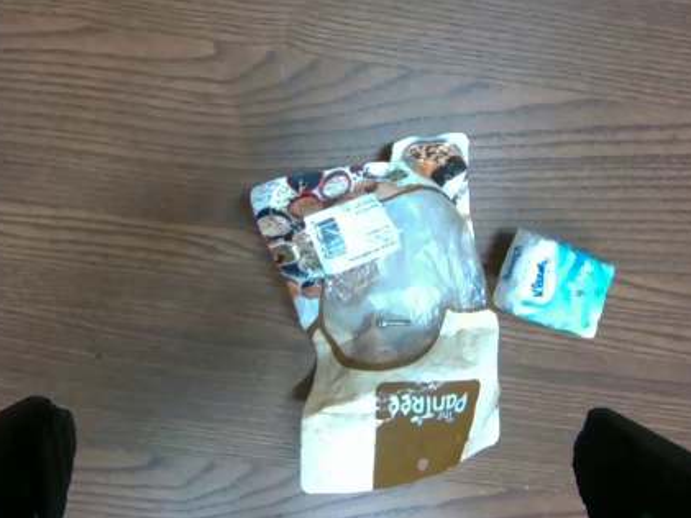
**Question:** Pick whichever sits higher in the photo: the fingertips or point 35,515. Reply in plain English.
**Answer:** In the photo, the fingertips appear higher than point 35,515.

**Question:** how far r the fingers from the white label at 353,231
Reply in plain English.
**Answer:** 22.6 centimeters from the fingertips.

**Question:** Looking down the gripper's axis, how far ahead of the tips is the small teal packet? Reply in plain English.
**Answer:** 21.8 centimeters from the fingertips.

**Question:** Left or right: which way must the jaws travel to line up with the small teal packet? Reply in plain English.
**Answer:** Right, judging by the image.

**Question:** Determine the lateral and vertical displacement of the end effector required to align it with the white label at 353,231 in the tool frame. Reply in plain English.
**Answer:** It's 1.9 centimeters right and 6.2 centimeters down in the gripper's frame.

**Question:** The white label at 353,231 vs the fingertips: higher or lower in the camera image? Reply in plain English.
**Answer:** In the camera image, the white label at 353,231 appears higher than the fingertips.

